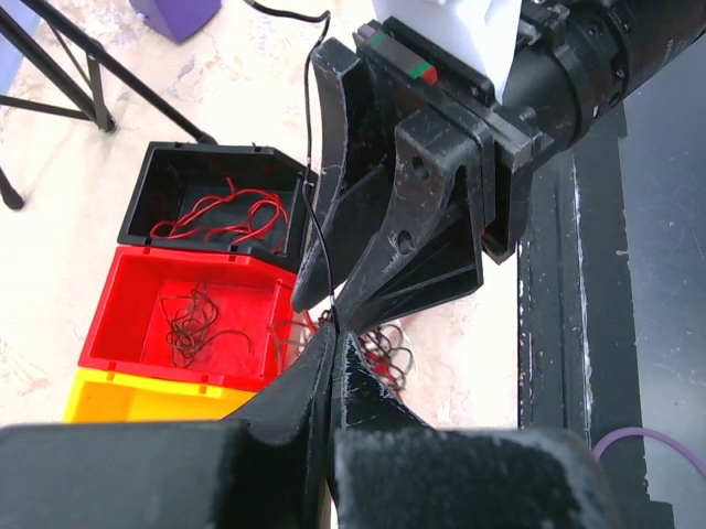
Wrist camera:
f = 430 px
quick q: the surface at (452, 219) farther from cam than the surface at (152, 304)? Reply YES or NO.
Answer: NO.
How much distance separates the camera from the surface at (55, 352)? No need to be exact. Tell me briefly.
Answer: Roughly 47 cm from the viewpoint.
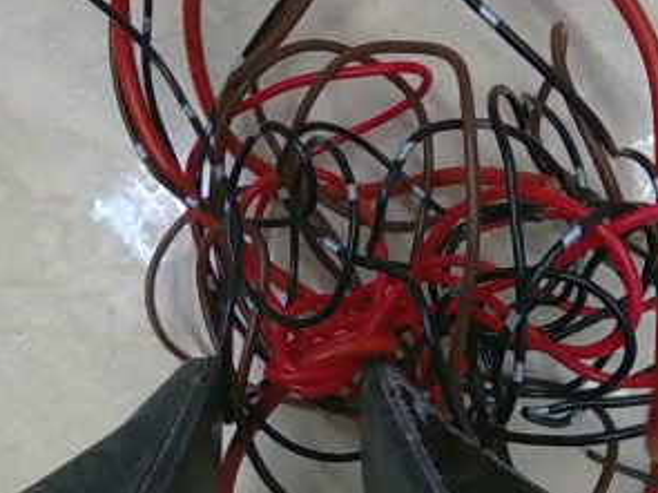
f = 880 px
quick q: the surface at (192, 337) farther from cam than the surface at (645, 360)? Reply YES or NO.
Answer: YES.
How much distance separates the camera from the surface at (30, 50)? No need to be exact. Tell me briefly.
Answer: Roughly 19 cm from the viewpoint.
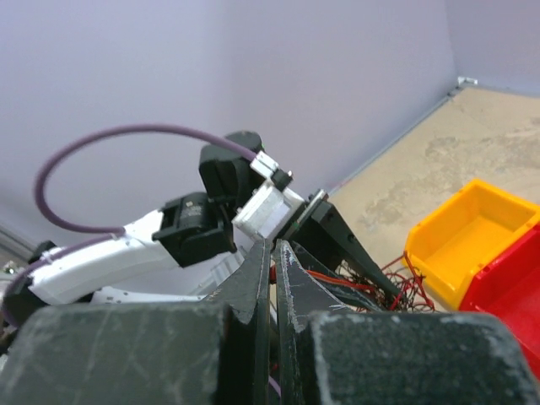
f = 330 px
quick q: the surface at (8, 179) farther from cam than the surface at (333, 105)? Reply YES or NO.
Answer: NO.
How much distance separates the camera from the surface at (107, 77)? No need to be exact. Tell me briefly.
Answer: Roughly 57 cm from the viewpoint.
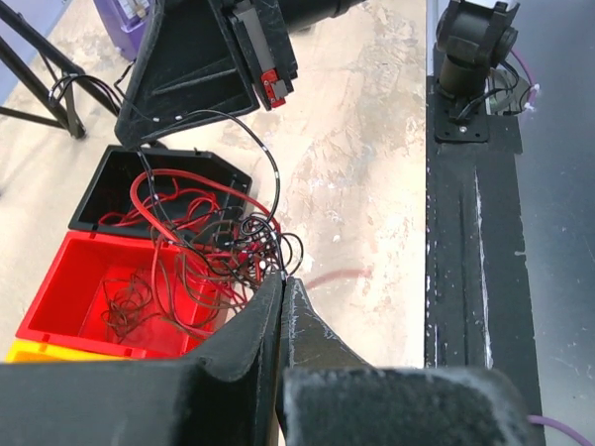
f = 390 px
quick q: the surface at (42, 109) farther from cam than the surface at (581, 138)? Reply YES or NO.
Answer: YES.
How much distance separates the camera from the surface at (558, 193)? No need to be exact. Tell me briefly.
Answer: Roughly 47 cm from the viewpoint.
